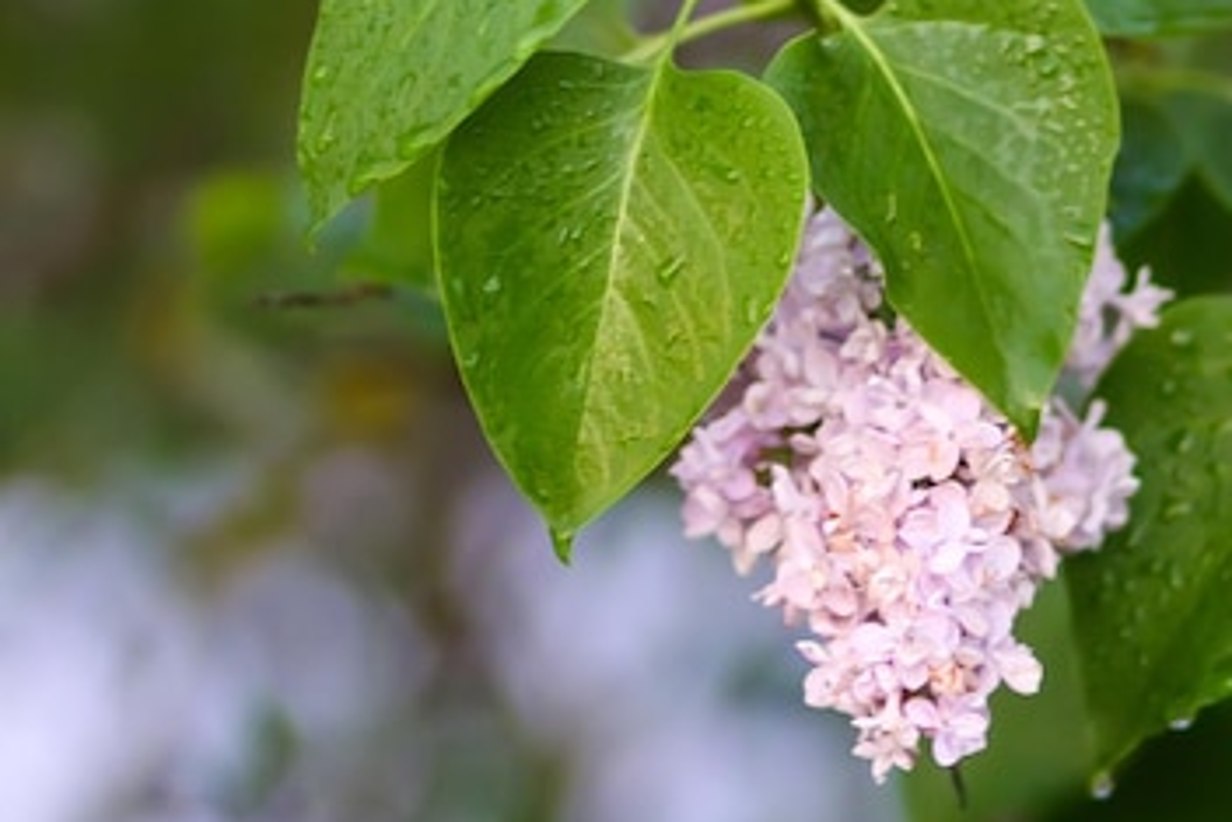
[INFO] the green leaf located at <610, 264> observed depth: 679 millimeters
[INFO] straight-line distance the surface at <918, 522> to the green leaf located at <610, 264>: 60 millimeters
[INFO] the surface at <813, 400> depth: 695 millimeters
